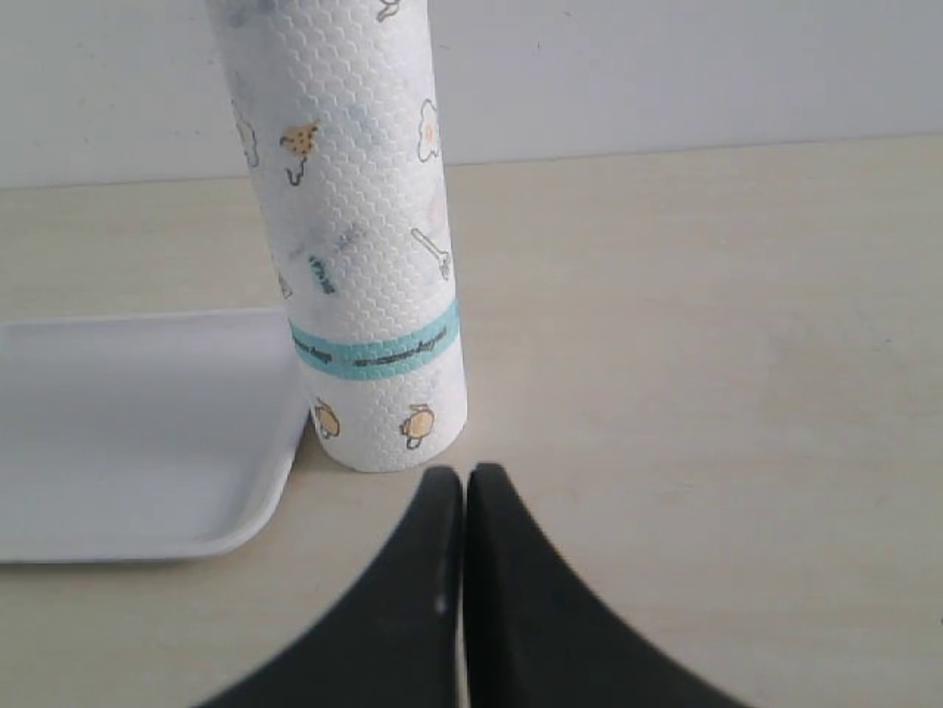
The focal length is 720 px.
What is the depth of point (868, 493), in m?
0.32
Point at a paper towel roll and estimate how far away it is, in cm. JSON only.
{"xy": [329, 77], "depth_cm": 25.7}
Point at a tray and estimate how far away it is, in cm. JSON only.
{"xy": [152, 428], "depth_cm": 40.6}
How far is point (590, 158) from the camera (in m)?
0.66
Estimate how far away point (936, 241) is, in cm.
48.8
